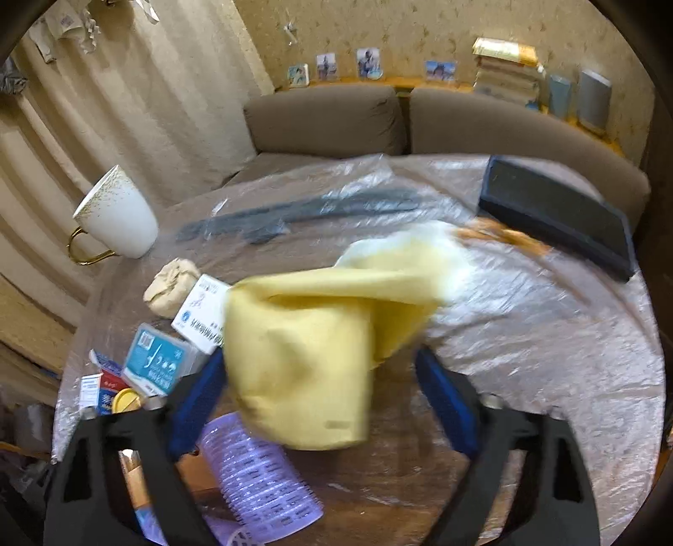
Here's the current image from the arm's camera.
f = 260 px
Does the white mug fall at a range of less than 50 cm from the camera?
Yep
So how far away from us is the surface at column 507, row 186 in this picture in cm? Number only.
15.6
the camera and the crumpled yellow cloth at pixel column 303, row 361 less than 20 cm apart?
Yep
